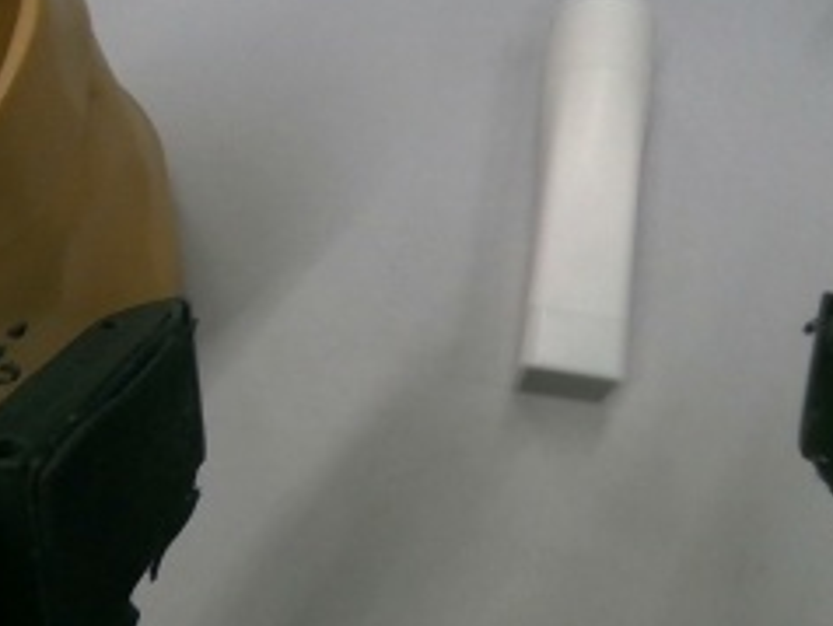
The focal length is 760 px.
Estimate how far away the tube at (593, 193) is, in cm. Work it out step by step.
Actual size ≈ 2.0 cm
Endpoints: (541, 188), (638, 198)
Apparent size = √((638 - 541)² + (198 - 188)²) = 98 px
Depth = focal length × actual size / apparent size = 760 × 2.0 / 98 = 15.5 cm
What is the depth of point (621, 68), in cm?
16.2
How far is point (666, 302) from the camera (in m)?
0.165
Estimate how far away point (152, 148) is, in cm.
14.7
